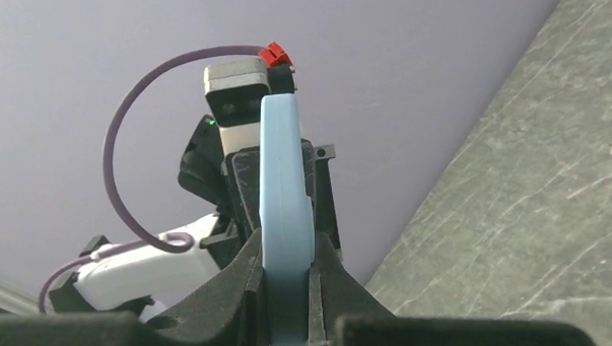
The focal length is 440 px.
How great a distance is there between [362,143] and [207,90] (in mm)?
561

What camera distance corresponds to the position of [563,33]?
0.683 m

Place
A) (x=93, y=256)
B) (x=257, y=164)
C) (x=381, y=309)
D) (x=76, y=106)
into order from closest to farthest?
(x=381, y=309) < (x=257, y=164) < (x=93, y=256) < (x=76, y=106)

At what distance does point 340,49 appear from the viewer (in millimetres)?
785

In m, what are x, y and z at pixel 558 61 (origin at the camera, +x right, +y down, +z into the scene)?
(0.380, -0.168, 0.656)

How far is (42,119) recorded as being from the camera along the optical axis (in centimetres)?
77.2

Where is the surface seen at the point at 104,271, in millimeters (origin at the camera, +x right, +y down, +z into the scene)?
(-217, 106, 471)

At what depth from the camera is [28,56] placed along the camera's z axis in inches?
29.64

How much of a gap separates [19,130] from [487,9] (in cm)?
85.6

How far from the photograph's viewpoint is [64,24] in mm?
747

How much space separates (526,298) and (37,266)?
2.704 feet

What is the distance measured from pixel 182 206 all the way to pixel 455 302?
0.499 metres

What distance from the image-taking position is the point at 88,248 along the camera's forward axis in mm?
528

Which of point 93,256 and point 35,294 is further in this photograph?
point 35,294

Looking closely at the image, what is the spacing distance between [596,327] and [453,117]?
0.500 metres

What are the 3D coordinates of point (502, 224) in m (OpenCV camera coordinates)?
(0.259, 0.068, 0.571)

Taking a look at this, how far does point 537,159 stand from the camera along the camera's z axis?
0.580m

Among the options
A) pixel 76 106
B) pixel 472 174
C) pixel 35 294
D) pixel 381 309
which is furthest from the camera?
pixel 35 294

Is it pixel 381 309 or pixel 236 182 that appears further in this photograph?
pixel 236 182

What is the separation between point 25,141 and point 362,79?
0.607m

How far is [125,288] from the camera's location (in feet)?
1.562

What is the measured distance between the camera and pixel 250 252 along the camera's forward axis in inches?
4.62

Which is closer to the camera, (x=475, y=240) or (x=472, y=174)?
(x=475, y=240)
